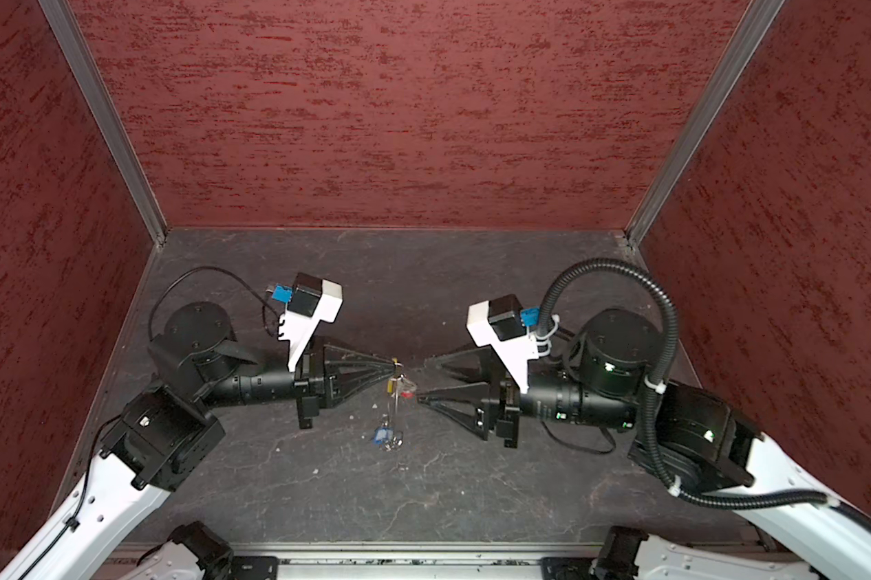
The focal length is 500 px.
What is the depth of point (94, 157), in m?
1.00
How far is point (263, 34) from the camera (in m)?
0.89
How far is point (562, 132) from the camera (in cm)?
105.2
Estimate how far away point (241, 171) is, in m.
1.13
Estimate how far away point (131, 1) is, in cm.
85.4
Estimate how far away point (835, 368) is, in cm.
73.8
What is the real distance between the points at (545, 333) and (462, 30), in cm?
65.2
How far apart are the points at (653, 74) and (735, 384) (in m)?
0.61
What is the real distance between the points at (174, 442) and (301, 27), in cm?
73.3
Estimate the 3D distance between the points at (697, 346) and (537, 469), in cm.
47.3
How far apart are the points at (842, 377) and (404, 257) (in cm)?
79.5
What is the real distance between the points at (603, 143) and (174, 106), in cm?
90.2
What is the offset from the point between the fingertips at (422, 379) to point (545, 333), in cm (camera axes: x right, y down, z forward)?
10.3, -5.9, -8.5
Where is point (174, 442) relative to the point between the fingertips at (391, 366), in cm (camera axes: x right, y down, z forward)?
-19.8, 5.4, -8.3
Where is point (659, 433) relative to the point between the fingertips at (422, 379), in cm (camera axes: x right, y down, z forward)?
19.8, 2.7, -9.9
